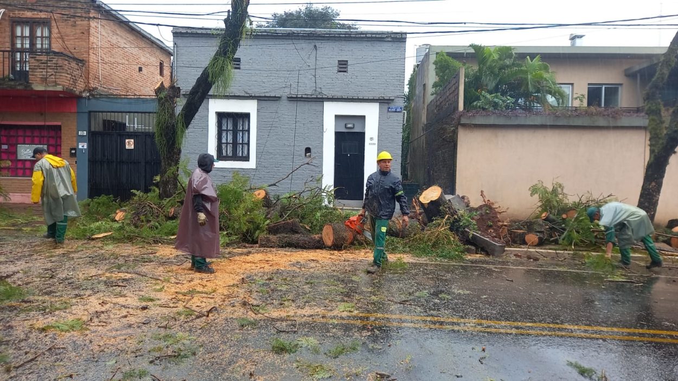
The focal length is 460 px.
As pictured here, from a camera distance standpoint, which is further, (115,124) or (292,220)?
(115,124)

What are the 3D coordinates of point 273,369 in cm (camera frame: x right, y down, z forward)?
(-51, 141, 357)

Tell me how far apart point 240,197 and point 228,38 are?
3104 mm

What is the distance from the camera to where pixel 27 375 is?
11.1 feet

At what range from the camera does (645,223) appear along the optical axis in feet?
24.0

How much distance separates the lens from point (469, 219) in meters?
8.91

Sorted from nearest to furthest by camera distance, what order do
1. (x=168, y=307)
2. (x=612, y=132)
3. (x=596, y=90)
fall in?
1. (x=168, y=307)
2. (x=612, y=132)
3. (x=596, y=90)

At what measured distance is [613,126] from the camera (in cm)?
1131

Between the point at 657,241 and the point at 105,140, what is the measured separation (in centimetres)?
1509

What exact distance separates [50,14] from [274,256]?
1226 cm

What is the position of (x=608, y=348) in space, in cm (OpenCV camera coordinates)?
(246, 145, 415)

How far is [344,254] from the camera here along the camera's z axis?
26.6 feet

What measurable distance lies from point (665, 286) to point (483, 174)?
17.5 ft

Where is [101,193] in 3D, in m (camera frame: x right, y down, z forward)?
(-7.44, 0.10, 14.23)

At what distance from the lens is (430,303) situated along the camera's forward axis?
5414 mm

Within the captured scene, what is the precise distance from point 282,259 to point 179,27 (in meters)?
9.28

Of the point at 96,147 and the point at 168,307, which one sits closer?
the point at 168,307

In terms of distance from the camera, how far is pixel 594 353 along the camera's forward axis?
403cm

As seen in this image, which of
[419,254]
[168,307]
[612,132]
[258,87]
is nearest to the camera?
[168,307]

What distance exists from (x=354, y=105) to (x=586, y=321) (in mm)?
9863

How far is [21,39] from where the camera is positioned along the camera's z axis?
571 inches

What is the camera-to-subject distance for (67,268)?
654 centimetres

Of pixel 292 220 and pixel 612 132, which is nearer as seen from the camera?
pixel 292 220
